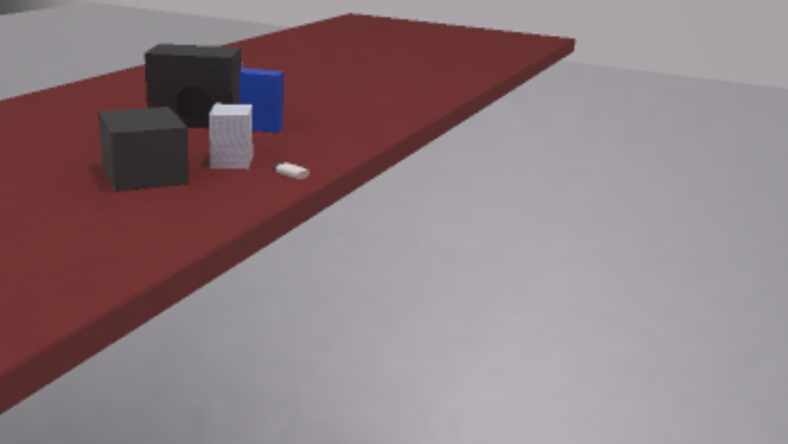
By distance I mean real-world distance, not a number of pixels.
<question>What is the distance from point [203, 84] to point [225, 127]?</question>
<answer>6.5 in.</answer>
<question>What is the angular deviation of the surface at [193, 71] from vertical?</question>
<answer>0°.</answer>
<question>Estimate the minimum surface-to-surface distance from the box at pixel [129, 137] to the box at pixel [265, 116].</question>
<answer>5.8 in.</answer>
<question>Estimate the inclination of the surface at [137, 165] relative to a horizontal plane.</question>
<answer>90°.</answer>
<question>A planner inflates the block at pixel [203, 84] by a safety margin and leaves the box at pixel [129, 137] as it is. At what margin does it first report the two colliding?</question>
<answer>5.3 in.</answer>
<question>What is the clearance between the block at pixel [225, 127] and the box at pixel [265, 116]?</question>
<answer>4.0 in.</answer>
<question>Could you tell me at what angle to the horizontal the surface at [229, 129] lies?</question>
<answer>90°.</answer>
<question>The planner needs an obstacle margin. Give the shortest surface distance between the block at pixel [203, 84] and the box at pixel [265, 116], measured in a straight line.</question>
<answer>0.3 in.</answer>
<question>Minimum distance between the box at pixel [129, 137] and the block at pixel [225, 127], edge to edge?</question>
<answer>1.4 in.</answer>
